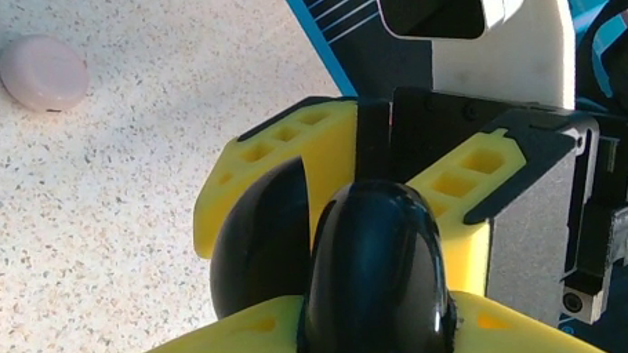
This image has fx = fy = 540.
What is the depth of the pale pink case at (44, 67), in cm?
33.4
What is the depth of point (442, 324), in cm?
7.3
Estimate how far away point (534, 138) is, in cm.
13.2
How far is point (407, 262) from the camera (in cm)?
7.3
